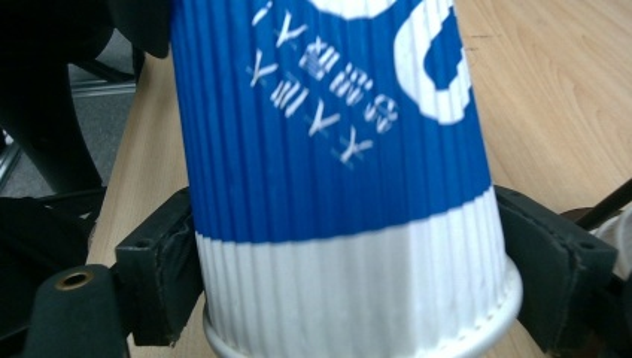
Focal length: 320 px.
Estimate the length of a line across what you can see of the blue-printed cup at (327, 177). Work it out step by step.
Real size ≈ 5.9 cm
Opposite edges: (193, 193), (484, 159)
Apparent size = √((484 - 193)² + (193 - 159)²) = 293 px
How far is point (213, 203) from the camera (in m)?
0.06
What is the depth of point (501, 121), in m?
0.24
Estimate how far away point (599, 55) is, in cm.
28.8
